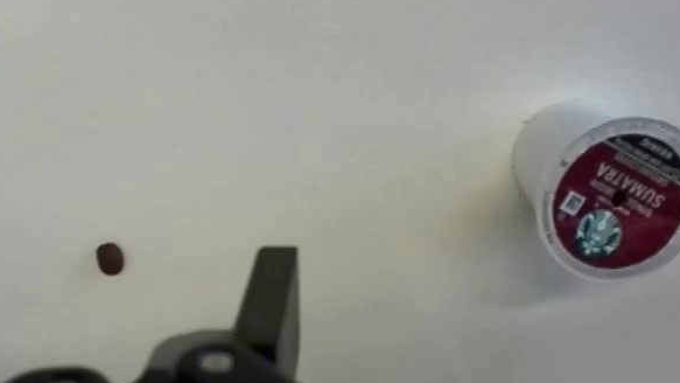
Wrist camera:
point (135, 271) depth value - 11 inches
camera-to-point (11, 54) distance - 10 inches
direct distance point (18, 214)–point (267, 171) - 3 inches
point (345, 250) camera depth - 11 inches
